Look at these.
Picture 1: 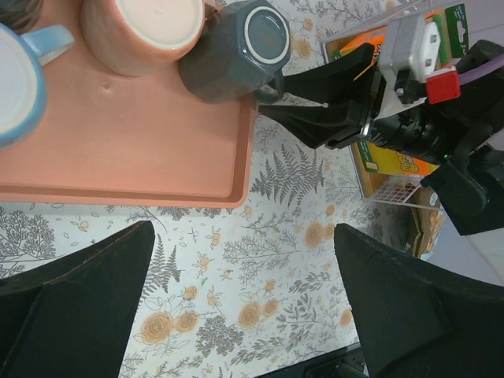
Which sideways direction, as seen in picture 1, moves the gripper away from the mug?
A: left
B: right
B
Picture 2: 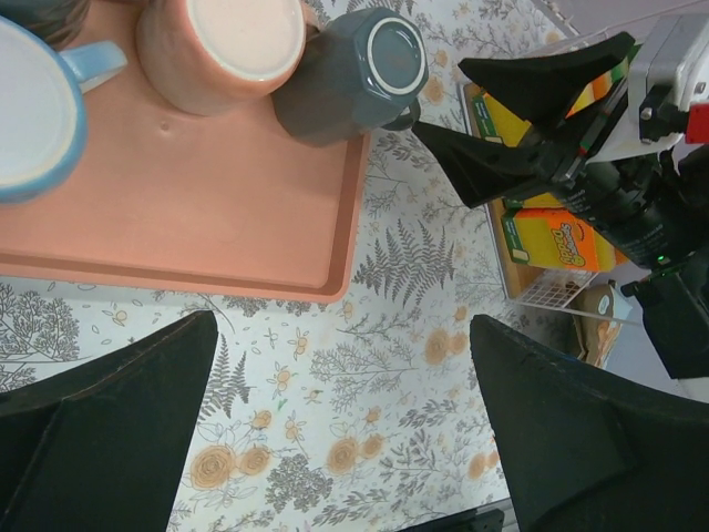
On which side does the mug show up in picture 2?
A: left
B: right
A
